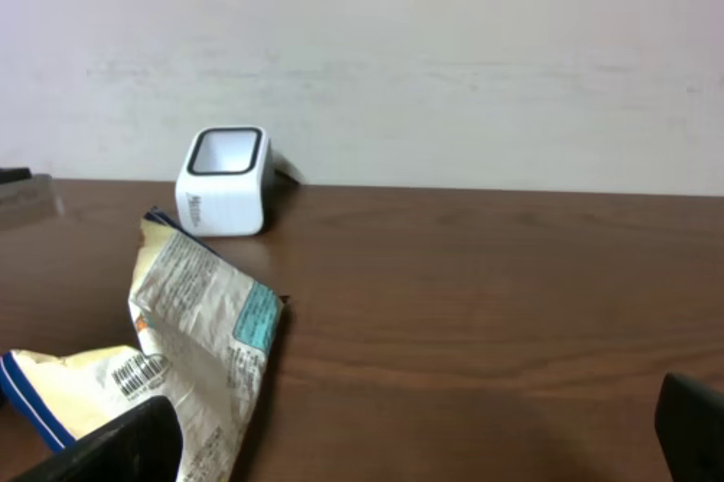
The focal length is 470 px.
**Does the barcode at pixel (130,374) sit on the left-hand side of the gripper in this picture? (Y/N)**
Y

**In the direction the gripper is pointing, how far off is the barcode at pixel (130,374)?**
approx. 9.6 cm

